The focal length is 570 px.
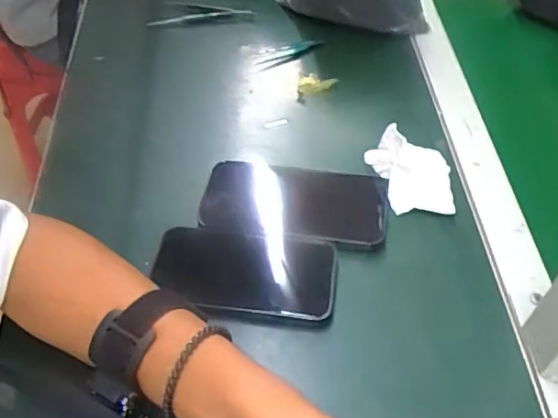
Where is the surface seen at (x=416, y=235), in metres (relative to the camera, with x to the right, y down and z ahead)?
(0.117, 0.022, 0.485)

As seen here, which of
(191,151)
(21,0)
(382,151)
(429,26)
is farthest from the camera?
(21,0)

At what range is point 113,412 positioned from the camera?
0.331 metres

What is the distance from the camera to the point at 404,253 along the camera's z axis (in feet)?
1.555

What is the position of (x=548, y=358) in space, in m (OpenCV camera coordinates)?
(0.187, 0.104, 0.395)

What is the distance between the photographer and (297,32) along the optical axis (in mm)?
665

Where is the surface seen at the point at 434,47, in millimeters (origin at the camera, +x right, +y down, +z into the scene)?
(183, -190, 666)

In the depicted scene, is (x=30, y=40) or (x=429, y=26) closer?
(x=429, y=26)

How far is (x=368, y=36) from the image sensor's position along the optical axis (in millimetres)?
655

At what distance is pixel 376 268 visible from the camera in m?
0.470

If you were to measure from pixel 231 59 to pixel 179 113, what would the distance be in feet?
0.319

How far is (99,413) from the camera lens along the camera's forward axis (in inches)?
13.39

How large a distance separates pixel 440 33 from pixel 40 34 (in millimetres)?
730

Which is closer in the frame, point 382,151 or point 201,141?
point 382,151

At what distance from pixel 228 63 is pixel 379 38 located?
0.579 ft

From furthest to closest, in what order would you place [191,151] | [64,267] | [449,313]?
1. [191,151]
2. [449,313]
3. [64,267]

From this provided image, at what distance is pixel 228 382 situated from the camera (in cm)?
30.2

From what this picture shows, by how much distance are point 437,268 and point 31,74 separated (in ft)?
3.065

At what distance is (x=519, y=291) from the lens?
0.452 meters

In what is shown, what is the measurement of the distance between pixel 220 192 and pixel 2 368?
0.736 feet

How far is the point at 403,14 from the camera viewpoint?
2.094 feet

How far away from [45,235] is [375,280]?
255 millimetres
